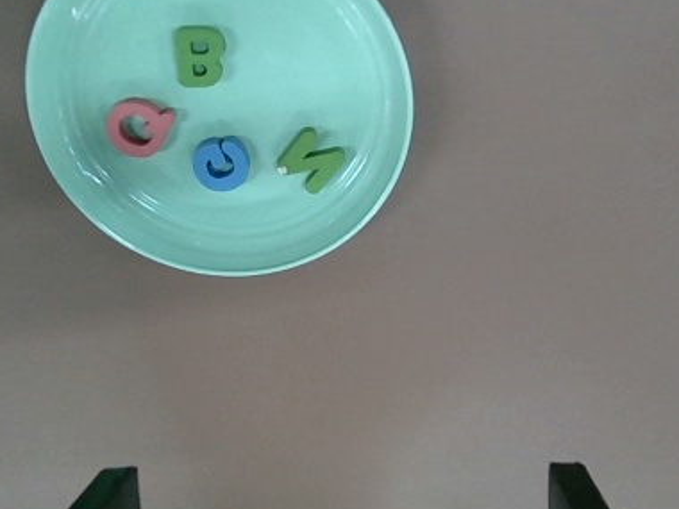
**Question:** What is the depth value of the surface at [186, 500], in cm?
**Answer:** Roughly 55.2cm.

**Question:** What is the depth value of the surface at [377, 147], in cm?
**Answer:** Roughly 38.9cm.

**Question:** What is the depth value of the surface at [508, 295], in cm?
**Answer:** Roughly 45.7cm.

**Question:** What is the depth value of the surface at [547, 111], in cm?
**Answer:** Roughly 39.0cm.

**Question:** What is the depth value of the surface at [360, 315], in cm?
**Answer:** Roughly 46.3cm.

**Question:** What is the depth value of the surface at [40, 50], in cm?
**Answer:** Roughly 34.7cm.

